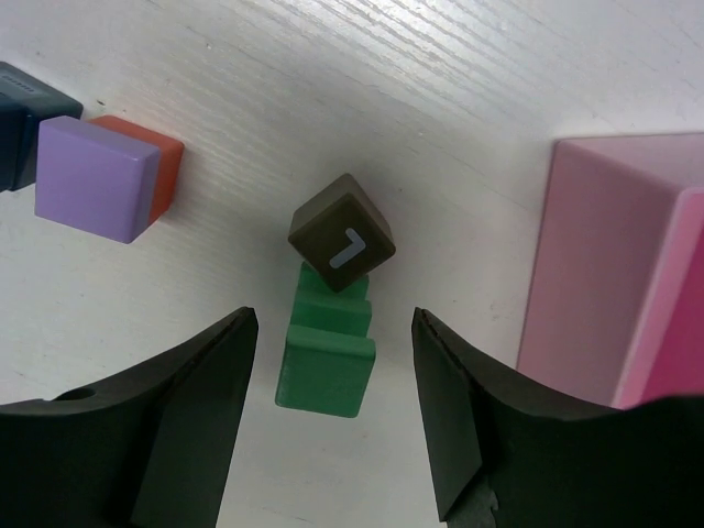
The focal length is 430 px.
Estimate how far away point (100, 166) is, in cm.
12.5
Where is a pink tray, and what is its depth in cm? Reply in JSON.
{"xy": [614, 329], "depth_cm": 13.3}
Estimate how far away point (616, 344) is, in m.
0.132
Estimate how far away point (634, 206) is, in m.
0.121
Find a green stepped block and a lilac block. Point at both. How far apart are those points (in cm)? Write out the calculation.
Green stepped block: at (328, 354), depth ≈ 14.0 cm
Lilac block: at (96, 173), depth ≈ 12.6 cm
Gap in the image plane ≈ 8.8 cm
Depth gap = 14.0 - 12.6 = 1.4 cm
Distance = √(gap in the image plane² + depth gap²) = √(8.8² + 1.4²) = 8.9 cm
